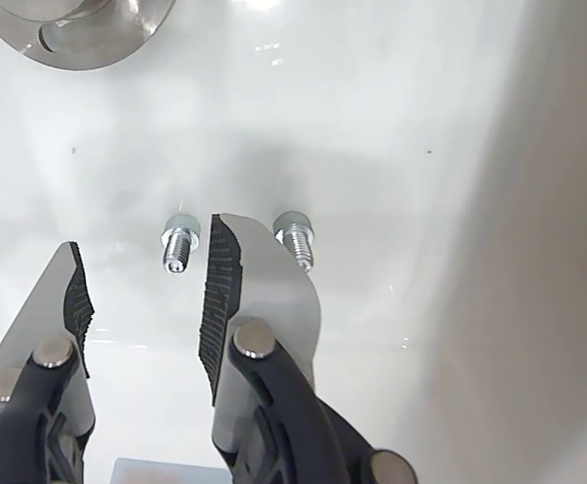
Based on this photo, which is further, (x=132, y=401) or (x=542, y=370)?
(x=132, y=401)

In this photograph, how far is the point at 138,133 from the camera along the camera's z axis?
11.6cm

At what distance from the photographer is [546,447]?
113mm

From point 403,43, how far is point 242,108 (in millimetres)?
43

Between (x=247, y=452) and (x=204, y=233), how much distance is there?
7.7cm

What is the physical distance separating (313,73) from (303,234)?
0.151 ft

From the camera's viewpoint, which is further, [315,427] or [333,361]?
[333,361]

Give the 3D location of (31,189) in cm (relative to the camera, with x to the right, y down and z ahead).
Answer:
(-8.9, -1.8, 12.3)

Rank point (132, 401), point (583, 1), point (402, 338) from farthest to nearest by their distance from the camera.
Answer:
point (132, 401) → point (402, 338) → point (583, 1)

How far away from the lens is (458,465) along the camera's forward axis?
0.14m

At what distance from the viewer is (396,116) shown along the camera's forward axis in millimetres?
122

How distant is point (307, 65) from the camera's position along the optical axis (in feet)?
0.36

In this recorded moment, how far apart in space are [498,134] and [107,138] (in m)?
0.11

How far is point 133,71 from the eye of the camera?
0.11 meters

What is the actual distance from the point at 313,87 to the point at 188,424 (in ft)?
0.60

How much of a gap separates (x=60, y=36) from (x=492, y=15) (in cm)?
10.4

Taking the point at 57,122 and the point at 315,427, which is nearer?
the point at 315,427

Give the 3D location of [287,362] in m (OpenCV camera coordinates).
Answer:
(-0.002, 0.025, 0.085)

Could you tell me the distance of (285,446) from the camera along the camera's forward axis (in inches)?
2.75

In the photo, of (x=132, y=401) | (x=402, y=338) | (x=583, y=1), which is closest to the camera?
(x=583, y=1)

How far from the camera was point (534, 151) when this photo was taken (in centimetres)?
11.8

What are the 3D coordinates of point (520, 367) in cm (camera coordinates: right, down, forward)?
(5.9, 3.4, 12.5)

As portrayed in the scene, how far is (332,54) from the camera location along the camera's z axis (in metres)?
0.11
